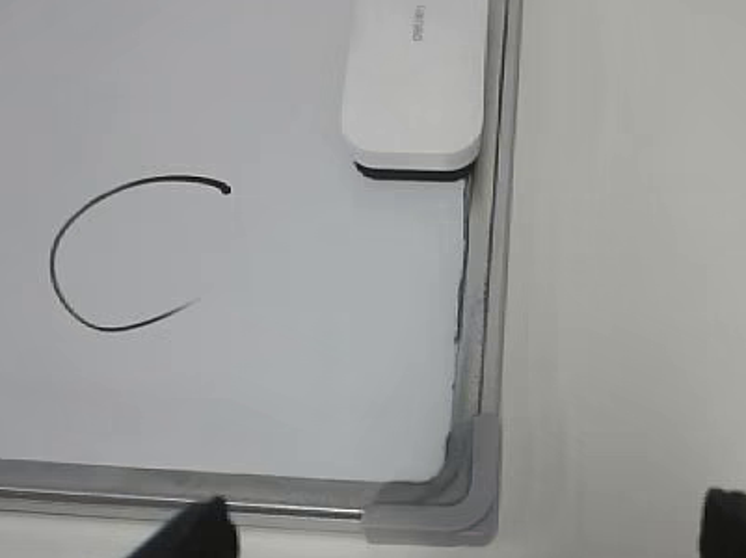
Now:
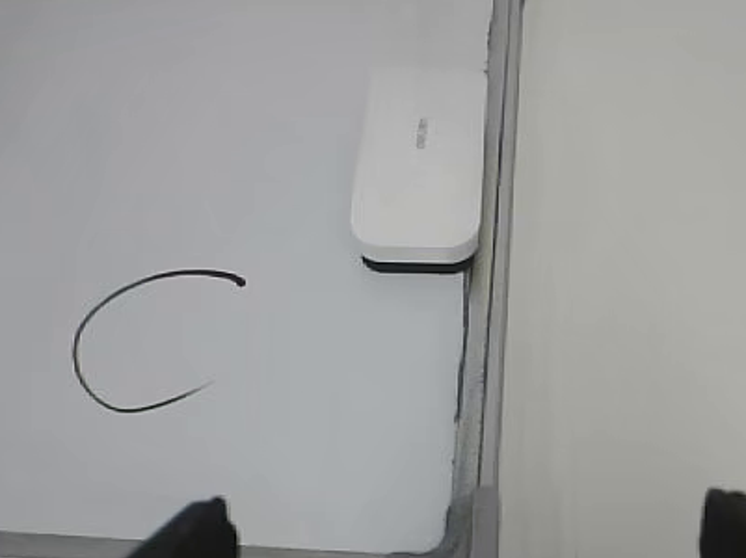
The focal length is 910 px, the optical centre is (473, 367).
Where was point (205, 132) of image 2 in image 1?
[183, 20]
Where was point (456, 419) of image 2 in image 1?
[456, 340]
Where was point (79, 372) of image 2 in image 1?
[57, 288]
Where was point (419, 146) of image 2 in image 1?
[415, 38]
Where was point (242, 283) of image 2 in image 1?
[227, 191]
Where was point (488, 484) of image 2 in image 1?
[489, 411]
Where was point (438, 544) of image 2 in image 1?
[437, 472]
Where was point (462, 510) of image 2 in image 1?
[462, 437]
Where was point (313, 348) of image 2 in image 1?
[305, 263]
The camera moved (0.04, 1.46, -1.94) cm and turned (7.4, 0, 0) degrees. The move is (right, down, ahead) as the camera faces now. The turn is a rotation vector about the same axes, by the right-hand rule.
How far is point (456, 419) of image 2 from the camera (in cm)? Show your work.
Same point in image 1: (456, 340)
Lens distortion: small
With the camera's turn undone = (456, 340) rotated by (-7.4, 0, 0) degrees = (456, 458)
Shift in y = 458 - 419 = 39 px
Pixels from centre = 458 - 367 = 91 px
Depth = (focal length * move down - pixels from centre * move ahead) / shift = (910 * 1.46 - 91 * (-1.94)) / 39 = (1328.6 - (-176.54)) / 39 = 1505.14 / 39 = 38.6 cm
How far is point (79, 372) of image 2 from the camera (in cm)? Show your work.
Same point in image 1: (57, 288)
Lens distortion: small
With the camera's turn undone = (57, 288) rotated by (-7.4, 0, 0) degrees = (58, 406)
Shift in y = 406 - 372 = 34 px
Pixels from centre = 406 - 367 = 39 px
Depth = (focal length * move down - pixels from centre * move ahead) / shift = (910 * 1.46 - 39 * (-1.94)) / 34 = (1328.6 - (-75.66)) / 34 = 1404.26 / 34 = 41.3 cm
